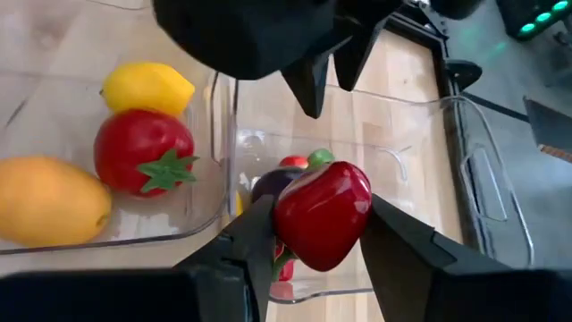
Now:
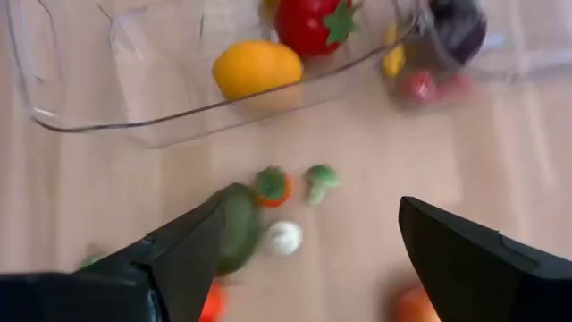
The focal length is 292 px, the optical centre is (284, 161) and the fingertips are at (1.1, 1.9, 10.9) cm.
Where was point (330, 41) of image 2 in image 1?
[151, 187]
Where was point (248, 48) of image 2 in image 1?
[25, 170]
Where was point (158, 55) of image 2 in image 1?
out of view
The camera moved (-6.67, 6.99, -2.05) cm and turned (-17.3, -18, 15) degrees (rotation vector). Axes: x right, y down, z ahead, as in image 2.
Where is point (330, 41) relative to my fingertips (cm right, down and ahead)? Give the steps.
In image 1: (151, 187)
Lens distortion: small
Without the rotation = (151, 187) rotated by (17.3, 18, -15) degrees = (249, 119)
Parallax in x = 249 - 330 = -81 px
Pixels from centre = 249 - 284 = -35 px
Depth = (focal length × move right - pixels from centre × move ahead) / parallax = (292 × (-6.67) - (-35) × (-2.05)) / (-81) = (-1947.64 - 71.75) / (-81) = -2019.39 / (-81) = 24.9 cm
Right of the camera = (x - centre x) × depth / focal length = (330 - 284) × 24.9 / 292 = 3.9 cm
Down from the camera = (y - centre y) × depth / focal length = (41 - 161) × 24.9 / 292 = -10.2 cm
Offset = (right, down, depth) - fingertips = (3.9, -10.2, 24.9) - (1.1, 1.9, 10.9) = (2.8, -12.1, 14.0) cm
Between the fingers? no
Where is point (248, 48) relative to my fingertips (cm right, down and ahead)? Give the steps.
In image 1: (25, 170)
Lens distortion: small
Without the rotation = (25, 170) rotated by (17.3, 18, -15) degrees = (154, 132)
Parallax in x = 154 - 248 = -94 px
Pixels from centre = 154 - 284 = -130 px
Depth = (focal length × move right - pixels from centre × move ahead) / parallax = (292 × (-6.67) - (-130) × (-2.05)) / (-94) = (-1947.64 - 266.5) / (-94) = -2214.14 / (-94) = 23.6 cm
Right of the camera = (x - centre x) × depth / focal length = (248 - 284) × 23.6 / 292 = -2.9 cm
Down from the camera = (y - centre y) × depth / focal length = (48 - 161) × 23.6 / 292 = -9.1 cm
Offset = (right, down, depth) - fingertips = (-2.9, -9.1, 23.6) - (1.1, 1.9, 10.9) = (-4.0, -11.0, 12.7) cm
Between the fingers? no
